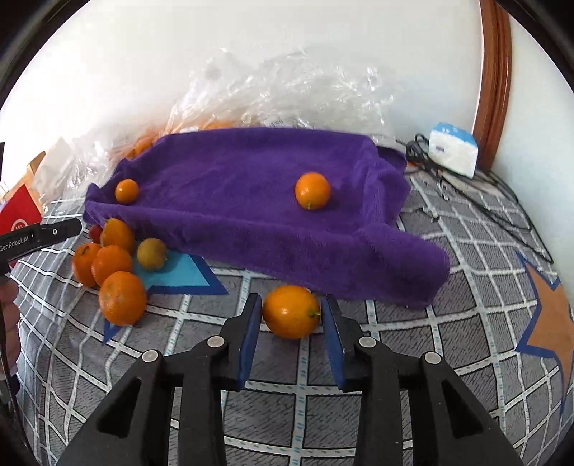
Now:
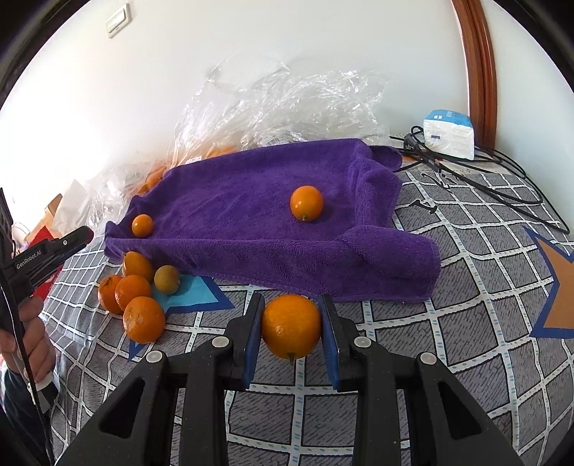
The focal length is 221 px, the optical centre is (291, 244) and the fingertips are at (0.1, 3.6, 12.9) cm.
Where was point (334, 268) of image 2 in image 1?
[344, 263]
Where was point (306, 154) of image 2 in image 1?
[312, 142]
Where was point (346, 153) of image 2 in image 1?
[354, 148]
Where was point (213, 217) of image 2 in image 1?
[208, 192]
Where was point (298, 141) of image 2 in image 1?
[303, 127]
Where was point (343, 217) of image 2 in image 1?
[348, 212]
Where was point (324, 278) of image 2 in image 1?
[332, 272]
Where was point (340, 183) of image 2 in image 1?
[345, 176]
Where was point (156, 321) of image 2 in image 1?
[136, 301]
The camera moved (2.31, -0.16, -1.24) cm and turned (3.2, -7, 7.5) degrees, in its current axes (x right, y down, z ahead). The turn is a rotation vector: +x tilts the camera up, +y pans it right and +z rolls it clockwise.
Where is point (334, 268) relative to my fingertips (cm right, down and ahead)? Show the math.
Match in image 1: (344, 263)
Lens distortion: small
With the camera's turn undone = (344, 263) rotated by (-3.2, 7, -7.5) degrees = (377, 267)
Shift in x = 377 - 334 = 43 px
Pixels from centre = 377 - 291 = 86 px
Depth = (focal length * move right - pixels from centre * move ahead) / shift = (221 * 2.31 - 86 * (-1.24)) / 43 = (510.51 - (-106.64)) / 43 = 617.15 / 43 = 14.4 cm
Right of the camera = (x - centre x) * depth / focal length = (334 - 291) * 14.4 / 221 = 2.8 cm
Down from the camera = (y - centre y) * depth / focal length = (268 - 244) * 14.4 / 221 = 1.6 cm
Offset = (right, down, depth) - fingertips = (2.8, 1.6, 14.4) - (0.1, 3.6, 12.9) = (2.7, -2.0, 1.5) cm
Would the fingertips close on that exact spot? no
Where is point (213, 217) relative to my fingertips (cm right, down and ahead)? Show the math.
Match in image 1: (208, 192)
Lens distortion: too large to triangulate
Depth by eye: about 25.3 cm
Right of the camera: about -9.3 cm
Down from the camera: about -3.2 cm
Offset = (right, down, depth) - fingertips = (-9.3, -3.2, 25.3) - (0.1, 3.6, 12.9) = (-9.4, -6.8, 12.4) cm
Would the fingertips close on that exact spot? no
